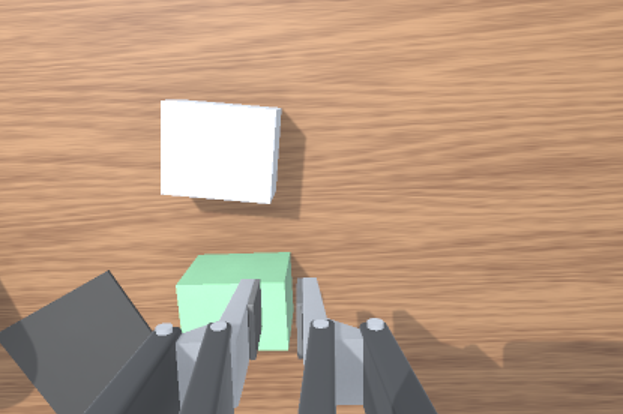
(1) Compute the distance along the gripper's forward axis from the finger tips to the tile at column 77, row 344. Answer in a sentence.
Solution: The remaining forward travel before the fingers are even with the tile at column 77, row 344 is 12.5 cm.
(2) Compute the distance along the gripper's forward axis from the finger tips to the block at column 219, row 284. Answer in a sentence.
Solution: The remaining forward travel before the fingers are even with the block at column 219, row 284 is 7.1 cm.
(3) Compute the distance along the gripper's forward axis from the finger tips to the block at column 219, row 150. Answer in a sentence.
Solution: The remaining forward travel before the fingers are even with the block at column 219, row 150 is 7.9 cm.
(4) Compute the distance along the gripper's forward axis from the finger tips to the surface at column 89, row 269. Answer in a sentence.
Solution: The remaining forward travel before the fingers are even with the surface at column 89, row 269 is 12.4 cm.
(5) Compute the distance along the gripper's forward axis from the finger tips to the surface at column 472, row 386. Answer in a sentence.
Solution: The remaining forward travel before the fingers are even with the surface at column 472, row 386 is 11.8 cm.
